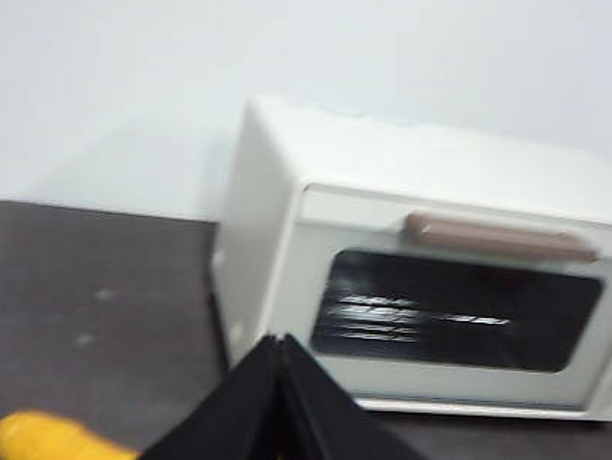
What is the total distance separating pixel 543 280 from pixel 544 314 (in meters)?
0.031

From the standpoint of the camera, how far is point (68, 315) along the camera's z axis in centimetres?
57.7

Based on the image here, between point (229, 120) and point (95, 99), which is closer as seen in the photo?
point (95, 99)

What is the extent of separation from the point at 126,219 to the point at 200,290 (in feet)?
0.553

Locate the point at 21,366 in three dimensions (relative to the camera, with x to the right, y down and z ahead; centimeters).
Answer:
(-21.6, 10.3, 50.3)

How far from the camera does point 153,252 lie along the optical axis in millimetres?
719

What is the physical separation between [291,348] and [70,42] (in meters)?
0.659

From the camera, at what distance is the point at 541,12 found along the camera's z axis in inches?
32.38

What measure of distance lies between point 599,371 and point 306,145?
30.4cm

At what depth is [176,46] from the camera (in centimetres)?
72.7

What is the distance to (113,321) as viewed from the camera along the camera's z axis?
58.3 centimetres

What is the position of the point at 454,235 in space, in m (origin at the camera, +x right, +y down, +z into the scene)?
(0.094, 0.004, 0.429)

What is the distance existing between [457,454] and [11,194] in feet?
1.794

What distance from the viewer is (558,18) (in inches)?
32.73

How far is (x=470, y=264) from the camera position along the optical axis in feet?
1.573

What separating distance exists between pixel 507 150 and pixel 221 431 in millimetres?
568

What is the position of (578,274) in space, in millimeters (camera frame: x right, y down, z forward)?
(200, 33, 506)

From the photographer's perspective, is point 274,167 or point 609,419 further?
point 609,419

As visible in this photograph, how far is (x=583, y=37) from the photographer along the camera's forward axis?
0.853 metres

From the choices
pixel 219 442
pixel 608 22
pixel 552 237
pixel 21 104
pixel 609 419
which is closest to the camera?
pixel 219 442

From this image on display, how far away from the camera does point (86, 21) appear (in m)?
0.690

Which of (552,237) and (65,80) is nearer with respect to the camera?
(552,237)

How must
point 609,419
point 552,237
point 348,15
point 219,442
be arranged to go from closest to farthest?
point 219,442 < point 552,237 < point 609,419 < point 348,15
